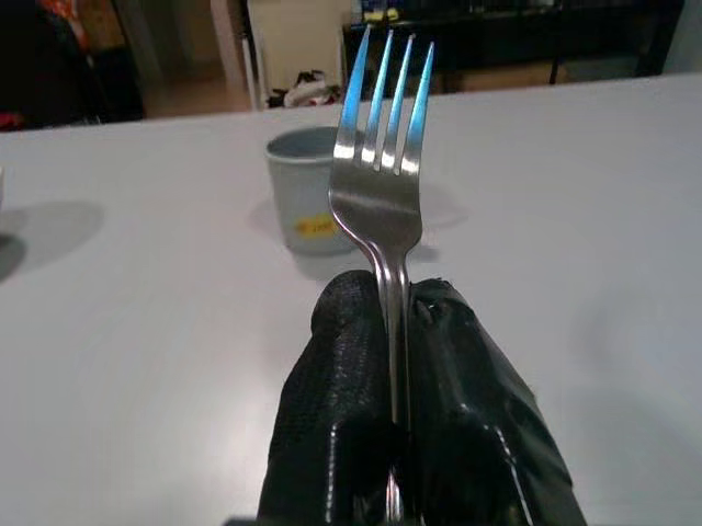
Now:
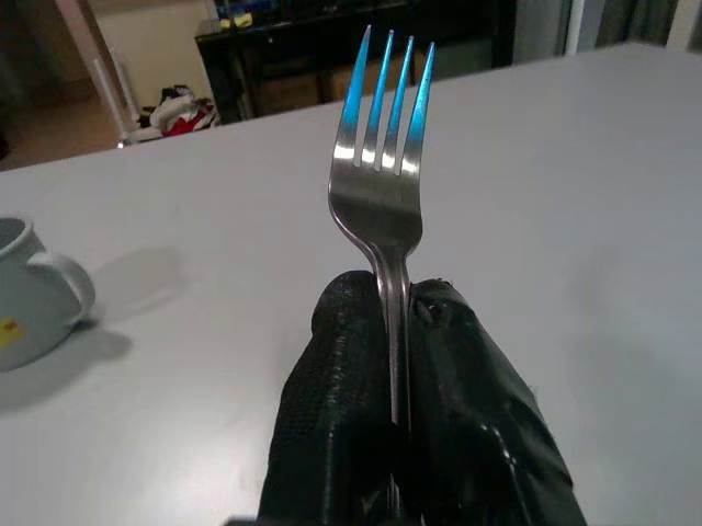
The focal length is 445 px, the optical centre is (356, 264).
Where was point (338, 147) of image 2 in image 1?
moved
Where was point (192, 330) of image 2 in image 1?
[431, 266]
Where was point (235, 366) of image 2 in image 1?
[496, 302]
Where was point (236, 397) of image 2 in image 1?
[513, 329]
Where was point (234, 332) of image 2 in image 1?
[478, 272]
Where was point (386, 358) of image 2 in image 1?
on the gripper
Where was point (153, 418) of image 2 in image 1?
hidden
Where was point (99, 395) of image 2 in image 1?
hidden
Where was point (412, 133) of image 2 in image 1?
moved
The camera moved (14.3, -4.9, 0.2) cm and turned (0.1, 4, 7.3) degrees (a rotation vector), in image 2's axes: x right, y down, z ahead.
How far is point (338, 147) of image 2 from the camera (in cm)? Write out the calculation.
In image 1: it moved, so can't triangulate
Depth by eye ~ 12.7 cm
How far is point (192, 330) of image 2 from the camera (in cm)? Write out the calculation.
In image 1: (431, 266)
Lens distortion: small
Without the rotation = (431, 266) rotated by (-0.1, -4, -7.3) degrees = (399, 259)
Parallax in x = 399 - 192 = 207 px
Pixels from centre = 399 - 356 = 43 px
Depth = (focal length * move right - pixels from centre * move ahead) / parallax = (445 * 14.3 - 43 * 0.2) / 207 = (6363.5 - 8.6) / 207 = 6354.9 / 207 = 30.7 cm
